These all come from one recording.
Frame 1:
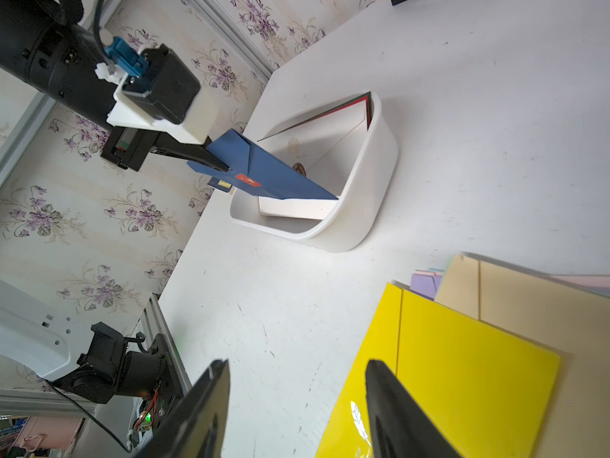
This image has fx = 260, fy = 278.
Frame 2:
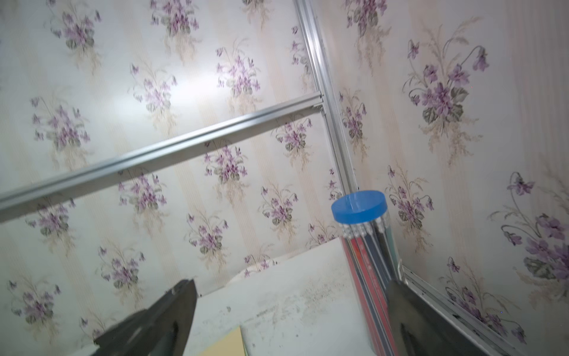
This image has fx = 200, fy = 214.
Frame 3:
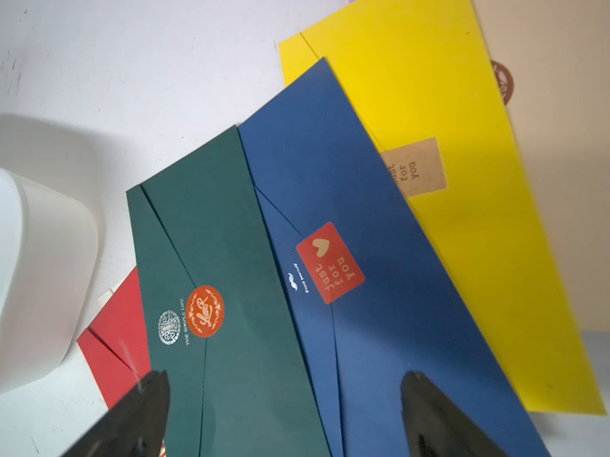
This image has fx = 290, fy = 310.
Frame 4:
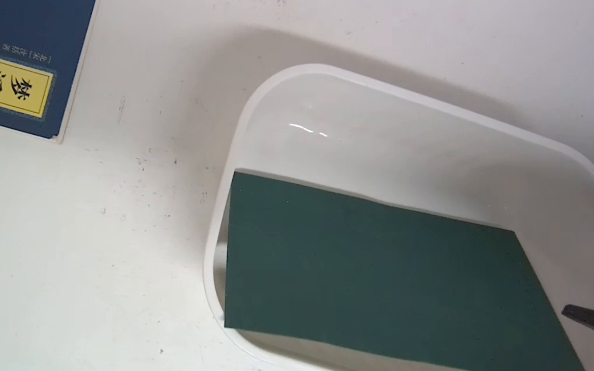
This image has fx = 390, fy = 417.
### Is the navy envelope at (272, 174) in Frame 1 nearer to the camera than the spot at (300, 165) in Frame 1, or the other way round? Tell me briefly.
Closer: the navy envelope at (272, 174) in Frame 1

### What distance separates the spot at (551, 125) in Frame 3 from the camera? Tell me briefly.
About 6.2 inches from the camera.

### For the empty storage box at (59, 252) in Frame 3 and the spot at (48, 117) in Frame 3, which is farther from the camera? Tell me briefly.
the spot at (48, 117) in Frame 3

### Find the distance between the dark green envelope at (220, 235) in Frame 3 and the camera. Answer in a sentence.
I'd say 7.6 inches.

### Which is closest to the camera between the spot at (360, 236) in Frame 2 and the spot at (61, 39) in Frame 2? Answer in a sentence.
I'd say the spot at (360, 236) in Frame 2.

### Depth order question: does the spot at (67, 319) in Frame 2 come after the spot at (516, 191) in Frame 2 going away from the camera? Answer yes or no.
Yes.

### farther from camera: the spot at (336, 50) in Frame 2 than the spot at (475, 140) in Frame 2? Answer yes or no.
Yes.

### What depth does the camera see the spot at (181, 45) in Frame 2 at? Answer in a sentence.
I'd say 20.7 inches.

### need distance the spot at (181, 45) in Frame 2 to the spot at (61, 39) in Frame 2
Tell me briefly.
Close to 10.7 inches.

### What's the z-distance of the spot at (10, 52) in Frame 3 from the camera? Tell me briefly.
12.4 inches, roughly.

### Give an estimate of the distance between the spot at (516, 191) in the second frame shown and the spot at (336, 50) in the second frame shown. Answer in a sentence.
My estimate is 17.2 inches.

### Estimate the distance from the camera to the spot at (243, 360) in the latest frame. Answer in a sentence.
I'd say 10.7 inches.

